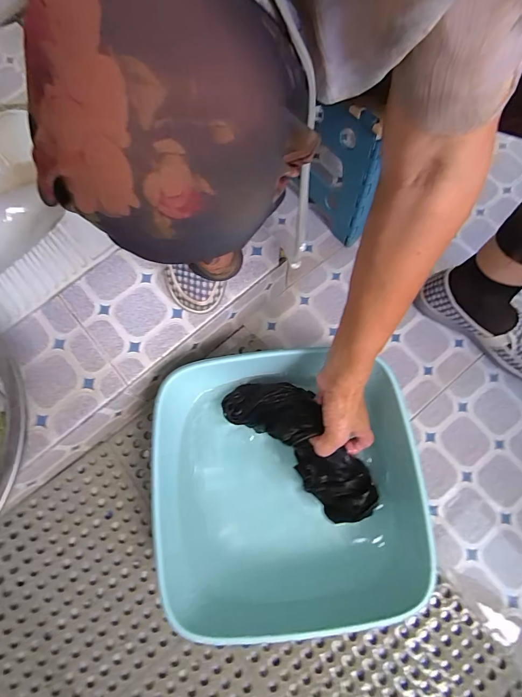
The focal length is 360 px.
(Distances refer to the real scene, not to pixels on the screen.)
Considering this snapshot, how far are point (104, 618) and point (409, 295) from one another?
572 millimetres

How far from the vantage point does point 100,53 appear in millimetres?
115

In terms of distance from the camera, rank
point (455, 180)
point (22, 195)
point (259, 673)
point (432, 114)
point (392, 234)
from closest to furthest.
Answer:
1. point (432, 114)
2. point (455, 180)
3. point (392, 234)
4. point (259, 673)
5. point (22, 195)

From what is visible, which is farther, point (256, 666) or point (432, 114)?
point (256, 666)

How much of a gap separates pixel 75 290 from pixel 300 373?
35.1 centimetres

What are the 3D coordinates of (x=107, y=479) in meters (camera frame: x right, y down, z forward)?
(-0.234, 0.199, 0.543)

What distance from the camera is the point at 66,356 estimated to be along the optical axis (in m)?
0.49

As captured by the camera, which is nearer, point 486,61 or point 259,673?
point 486,61

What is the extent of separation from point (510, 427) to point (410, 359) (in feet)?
0.61

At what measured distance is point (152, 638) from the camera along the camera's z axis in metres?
0.49

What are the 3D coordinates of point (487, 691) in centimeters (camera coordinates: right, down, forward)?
(30.0, 45.5, 47.2)

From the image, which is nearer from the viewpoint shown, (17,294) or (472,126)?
(472,126)

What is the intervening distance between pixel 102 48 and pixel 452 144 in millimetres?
234

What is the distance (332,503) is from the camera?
45.2cm

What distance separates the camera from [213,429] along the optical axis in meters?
0.53

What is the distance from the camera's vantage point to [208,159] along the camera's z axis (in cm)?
13.4

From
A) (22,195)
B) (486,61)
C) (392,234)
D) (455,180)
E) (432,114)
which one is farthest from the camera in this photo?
(22,195)

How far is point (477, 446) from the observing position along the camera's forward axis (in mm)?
560

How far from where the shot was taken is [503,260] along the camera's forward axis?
0.45 metres

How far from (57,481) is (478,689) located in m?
0.65

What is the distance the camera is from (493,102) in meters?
0.22

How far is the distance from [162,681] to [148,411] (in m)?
0.36

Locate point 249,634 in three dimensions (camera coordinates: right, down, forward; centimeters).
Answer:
(-1.3, 34.4, 42.9)
